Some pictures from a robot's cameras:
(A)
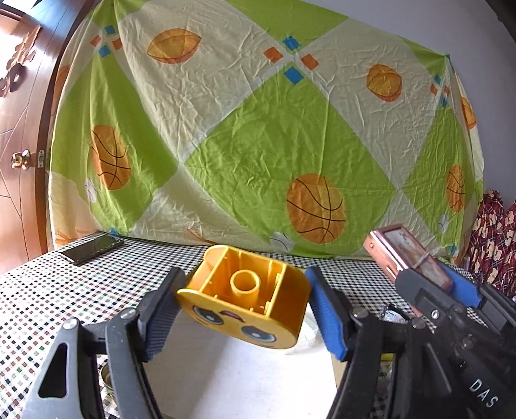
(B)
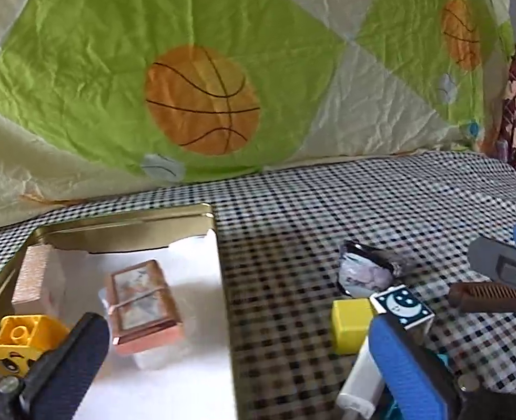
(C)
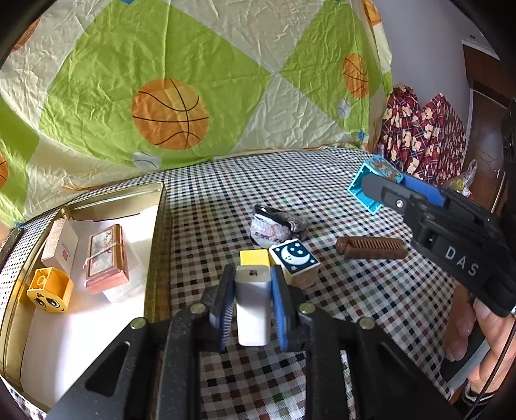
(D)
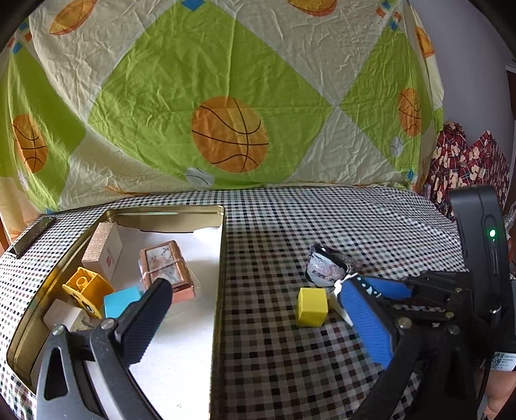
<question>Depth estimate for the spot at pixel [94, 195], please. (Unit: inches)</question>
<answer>Maybe 14.4 inches.</answer>
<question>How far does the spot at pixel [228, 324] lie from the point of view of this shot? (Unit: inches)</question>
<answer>Depth: 6.7 inches.</answer>
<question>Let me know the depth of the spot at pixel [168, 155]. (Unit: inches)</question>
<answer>14.9 inches.</answer>
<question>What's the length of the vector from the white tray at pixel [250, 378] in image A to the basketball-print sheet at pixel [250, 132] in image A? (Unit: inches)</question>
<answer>17.0 inches</answer>
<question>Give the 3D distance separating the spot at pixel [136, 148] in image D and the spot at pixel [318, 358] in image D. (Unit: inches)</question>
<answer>My estimate is 17.7 inches.</answer>
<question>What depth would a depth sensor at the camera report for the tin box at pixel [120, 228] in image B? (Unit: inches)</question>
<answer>Around 12.2 inches.</answer>
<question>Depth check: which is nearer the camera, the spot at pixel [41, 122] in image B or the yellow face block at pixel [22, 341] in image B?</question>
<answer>That would be the yellow face block at pixel [22, 341] in image B.</answer>
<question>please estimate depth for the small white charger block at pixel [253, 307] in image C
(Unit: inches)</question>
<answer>I'd estimate 4.3 inches.</answer>
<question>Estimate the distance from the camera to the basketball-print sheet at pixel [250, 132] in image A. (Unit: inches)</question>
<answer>Its depth is about 17.4 inches.</answer>
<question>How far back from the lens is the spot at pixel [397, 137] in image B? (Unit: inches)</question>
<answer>Somewhere near 21.4 inches.</answer>
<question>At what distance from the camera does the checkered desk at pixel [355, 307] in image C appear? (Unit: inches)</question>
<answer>6.0 inches, roughly.</answer>
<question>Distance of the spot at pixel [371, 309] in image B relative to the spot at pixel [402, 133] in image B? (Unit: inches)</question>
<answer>Estimated: 17.4 inches.</answer>
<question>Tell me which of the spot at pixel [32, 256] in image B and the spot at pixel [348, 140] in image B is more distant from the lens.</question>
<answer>It would be the spot at pixel [348, 140] in image B.</answer>
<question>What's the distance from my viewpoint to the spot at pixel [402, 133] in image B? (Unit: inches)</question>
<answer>It's 21.4 inches away.</answer>
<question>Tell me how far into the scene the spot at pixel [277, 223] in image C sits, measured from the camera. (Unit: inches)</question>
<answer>About 8.2 inches.</answer>
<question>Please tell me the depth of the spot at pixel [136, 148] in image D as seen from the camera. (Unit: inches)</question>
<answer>About 13.9 inches.</answer>
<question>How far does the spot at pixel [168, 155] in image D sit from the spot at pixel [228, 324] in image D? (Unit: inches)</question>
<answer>It's about 13.4 inches.</answer>
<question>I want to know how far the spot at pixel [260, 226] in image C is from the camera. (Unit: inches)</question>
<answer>8.4 inches.</answer>
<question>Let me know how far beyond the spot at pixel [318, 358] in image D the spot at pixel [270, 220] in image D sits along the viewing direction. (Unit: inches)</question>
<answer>by 8.6 inches</answer>
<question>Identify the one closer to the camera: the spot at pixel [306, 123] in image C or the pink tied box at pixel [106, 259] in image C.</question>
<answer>The pink tied box at pixel [106, 259] in image C is closer.</answer>
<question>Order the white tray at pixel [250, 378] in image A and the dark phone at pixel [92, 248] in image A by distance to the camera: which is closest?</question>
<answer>It's the white tray.</answer>
